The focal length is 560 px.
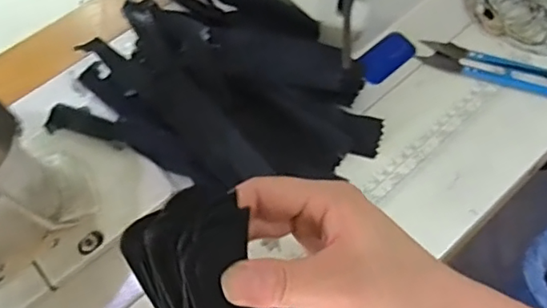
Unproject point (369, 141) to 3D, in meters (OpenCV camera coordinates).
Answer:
(0.070, -0.010, 0.404)

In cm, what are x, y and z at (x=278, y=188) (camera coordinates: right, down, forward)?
(0.3, 1.7, 27.6)

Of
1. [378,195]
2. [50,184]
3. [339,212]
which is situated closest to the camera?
[339,212]

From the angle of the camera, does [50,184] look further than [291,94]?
No

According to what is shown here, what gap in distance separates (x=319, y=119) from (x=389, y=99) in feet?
0.210

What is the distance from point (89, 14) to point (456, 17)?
12.71 inches

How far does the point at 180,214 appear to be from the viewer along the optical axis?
0.791 feet

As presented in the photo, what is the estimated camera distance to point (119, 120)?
1.309 feet

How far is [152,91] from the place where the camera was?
39.8 centimetres

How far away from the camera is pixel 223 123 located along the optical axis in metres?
0.395

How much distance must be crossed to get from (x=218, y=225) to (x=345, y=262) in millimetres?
62

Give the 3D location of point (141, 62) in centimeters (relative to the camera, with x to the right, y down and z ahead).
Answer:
(-9.5, -6.7, 40.1)

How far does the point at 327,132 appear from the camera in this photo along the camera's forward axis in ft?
1.312

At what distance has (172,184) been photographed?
0.398m

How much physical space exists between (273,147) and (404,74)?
0.127m

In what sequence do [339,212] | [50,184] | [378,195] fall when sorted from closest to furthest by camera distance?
1. [339,212]
2. [50,184]
3. [378,195]

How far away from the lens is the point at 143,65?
0.401 meters

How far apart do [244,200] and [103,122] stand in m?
0.169

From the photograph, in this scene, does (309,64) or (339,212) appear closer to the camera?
(339,212)

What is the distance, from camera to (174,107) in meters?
0.397

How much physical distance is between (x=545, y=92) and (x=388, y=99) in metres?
0.119

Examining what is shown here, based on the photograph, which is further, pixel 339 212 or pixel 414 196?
pixel 414 196

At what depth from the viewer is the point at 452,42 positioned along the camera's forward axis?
44.8 centimetres
